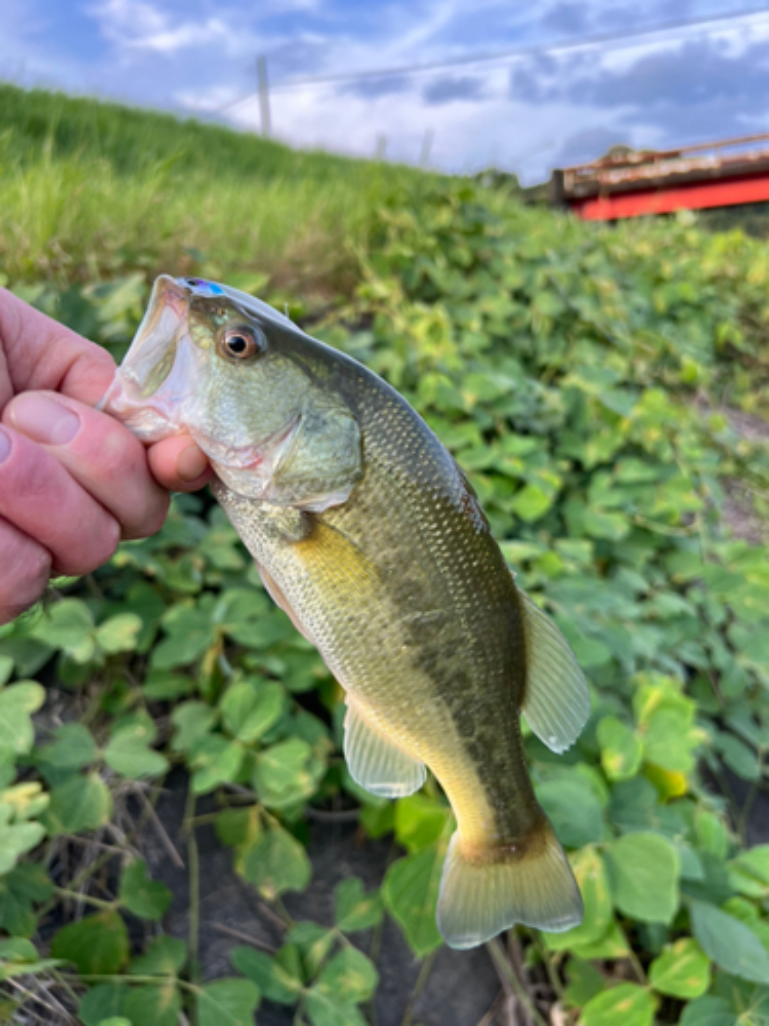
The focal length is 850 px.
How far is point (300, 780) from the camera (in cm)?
57.4
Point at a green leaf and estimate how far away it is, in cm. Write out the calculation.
Position in the image: (415, 897)
Opposite edges: (417, 852), (419, 955)
Size in pixels = √((419 - 417)² + (955 - 852)²) = 103 px
True size ≈ 6.5 cm
Depth = focal length × true size / size in pixels = 850 × 6.5 / 103 = 53.6 cm
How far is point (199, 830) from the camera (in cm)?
63.1
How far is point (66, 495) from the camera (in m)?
0.398
